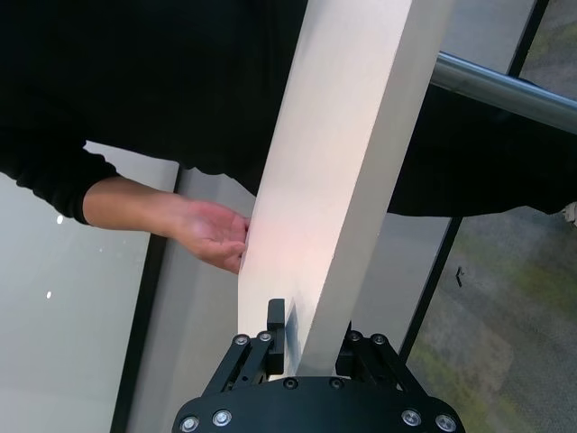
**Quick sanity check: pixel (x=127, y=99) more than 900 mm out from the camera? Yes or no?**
no

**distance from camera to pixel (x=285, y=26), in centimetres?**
approx. 47.3 cm

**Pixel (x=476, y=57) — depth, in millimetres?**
approx. 1196 mm

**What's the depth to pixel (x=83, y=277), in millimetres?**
approx. 1140 mm

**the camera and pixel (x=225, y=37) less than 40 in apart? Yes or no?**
yes

